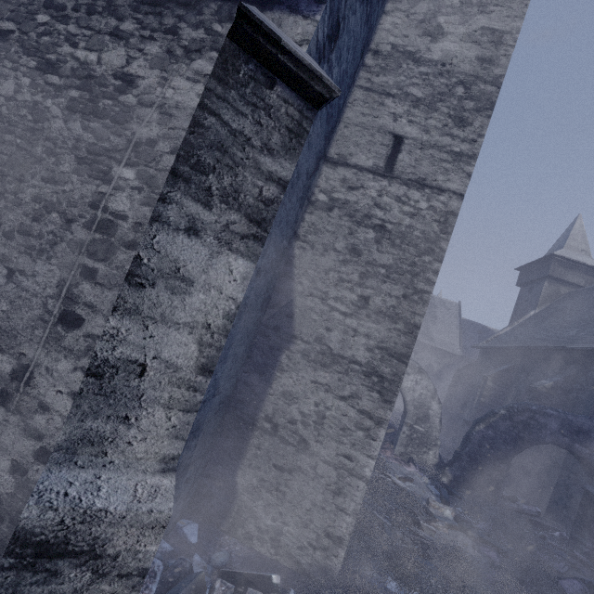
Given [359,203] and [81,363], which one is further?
[359,203]

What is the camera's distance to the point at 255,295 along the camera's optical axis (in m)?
4.36

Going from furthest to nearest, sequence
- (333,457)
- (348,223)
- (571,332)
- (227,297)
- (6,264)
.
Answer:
(571,332), (348,223), (333,457), (6,264), (227,297)

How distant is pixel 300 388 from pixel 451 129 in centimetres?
526

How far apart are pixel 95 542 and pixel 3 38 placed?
5613 mm

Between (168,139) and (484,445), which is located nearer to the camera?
(168,139)

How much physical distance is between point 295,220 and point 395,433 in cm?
1296

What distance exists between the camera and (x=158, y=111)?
3.22 metres

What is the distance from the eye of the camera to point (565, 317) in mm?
17312

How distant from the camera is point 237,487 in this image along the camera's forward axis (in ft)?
15.7

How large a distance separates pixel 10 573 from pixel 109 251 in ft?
8.17

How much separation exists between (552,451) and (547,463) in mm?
585

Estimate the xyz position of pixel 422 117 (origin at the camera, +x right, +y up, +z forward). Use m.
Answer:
(2.28, 3.26, 5.39)

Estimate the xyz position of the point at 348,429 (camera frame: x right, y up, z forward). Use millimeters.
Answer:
(818, -2101, 4719)

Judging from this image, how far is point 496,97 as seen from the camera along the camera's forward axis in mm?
5281

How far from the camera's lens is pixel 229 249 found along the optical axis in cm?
171

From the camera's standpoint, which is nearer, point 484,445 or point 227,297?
point 227,297

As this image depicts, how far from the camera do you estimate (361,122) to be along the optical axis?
5.53 m

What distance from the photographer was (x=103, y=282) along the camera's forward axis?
2.95 m

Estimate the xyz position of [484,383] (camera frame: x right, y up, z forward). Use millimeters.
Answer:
(11183, -5164, 17672)

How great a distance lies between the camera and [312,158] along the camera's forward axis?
186 inches

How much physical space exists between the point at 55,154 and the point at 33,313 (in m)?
1.77

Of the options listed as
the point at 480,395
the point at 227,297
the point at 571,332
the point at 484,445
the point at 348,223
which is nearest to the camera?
the point at 227,297
